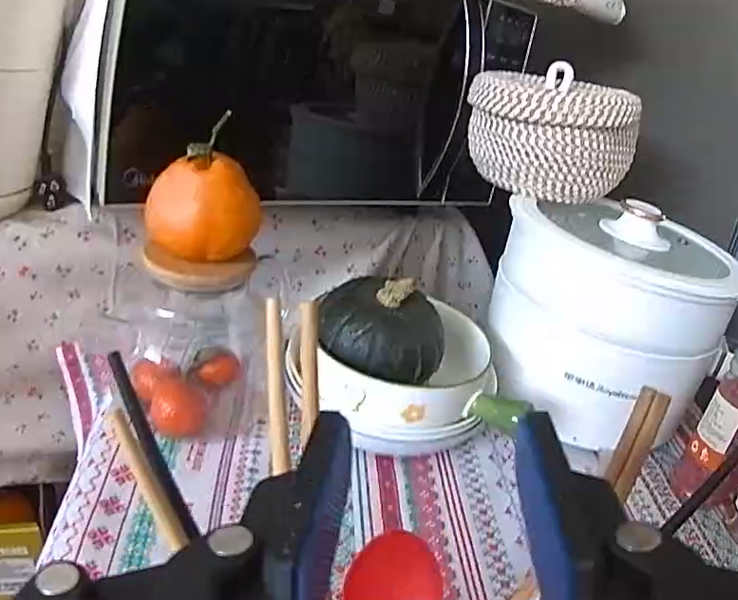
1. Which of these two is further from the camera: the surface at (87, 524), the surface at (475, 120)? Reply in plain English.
That's the surface at (475, 120).
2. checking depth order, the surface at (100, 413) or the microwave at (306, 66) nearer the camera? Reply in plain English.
Should be the surface at (100, 413).
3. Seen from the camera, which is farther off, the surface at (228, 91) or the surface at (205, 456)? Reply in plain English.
The surface at (228, 91), it's more distant.
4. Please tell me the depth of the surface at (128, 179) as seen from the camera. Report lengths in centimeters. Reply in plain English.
The camera is 45.5 cm from the surface at (128, 179).
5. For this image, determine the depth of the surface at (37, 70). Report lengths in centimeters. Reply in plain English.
44.2 cm, roughly.
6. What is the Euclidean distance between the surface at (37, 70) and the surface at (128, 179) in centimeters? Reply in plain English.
14.9 cm or so.
